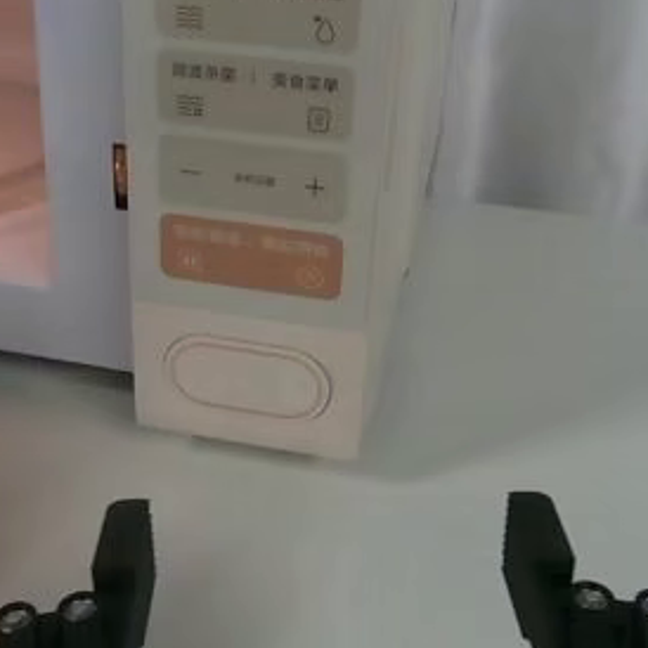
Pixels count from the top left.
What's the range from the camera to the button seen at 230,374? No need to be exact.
32 cm

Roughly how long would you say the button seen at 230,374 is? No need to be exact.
6 cm

